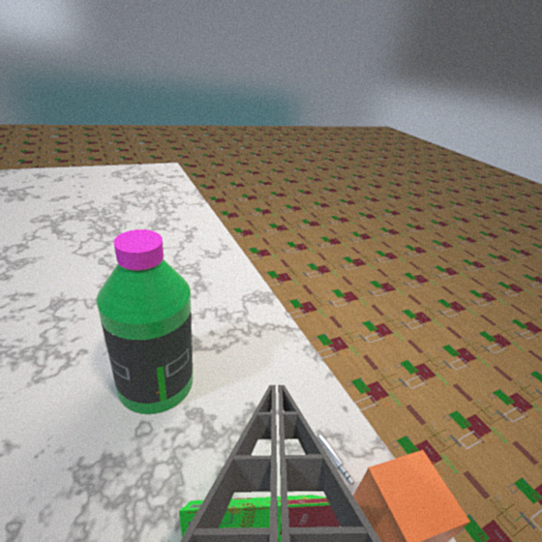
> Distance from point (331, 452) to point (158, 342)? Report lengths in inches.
Around 6.1 inches
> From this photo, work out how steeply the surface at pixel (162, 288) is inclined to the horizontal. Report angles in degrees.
Around 56°
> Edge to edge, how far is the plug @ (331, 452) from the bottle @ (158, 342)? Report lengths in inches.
Around 4.5 inches
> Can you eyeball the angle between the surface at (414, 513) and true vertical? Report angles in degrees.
Around 90°
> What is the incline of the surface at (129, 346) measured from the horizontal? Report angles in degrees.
Around 90°
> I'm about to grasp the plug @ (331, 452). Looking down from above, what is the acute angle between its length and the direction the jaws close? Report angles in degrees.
Around 58°
